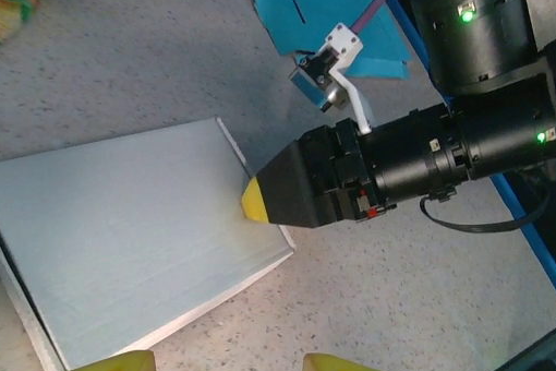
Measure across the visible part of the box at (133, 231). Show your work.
Actual span ≈ 13.6 cm
Opposite edges: (91, 143), (179, 328)
Apparent span = √((179 − 91)² + (328 − 143)²) = 205 px
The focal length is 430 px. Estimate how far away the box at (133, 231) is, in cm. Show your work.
Depth = focal length × actual span / apparent span = 430 × 13.6 / 205 = 28.5 cm
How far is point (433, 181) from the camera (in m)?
0.263
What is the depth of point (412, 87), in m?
0.662
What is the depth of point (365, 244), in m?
0.433
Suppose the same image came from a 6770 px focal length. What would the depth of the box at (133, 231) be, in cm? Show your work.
Depth = focal length × actual span / apparent span = 6770 × 13.6 / 205 = 449.1 cm
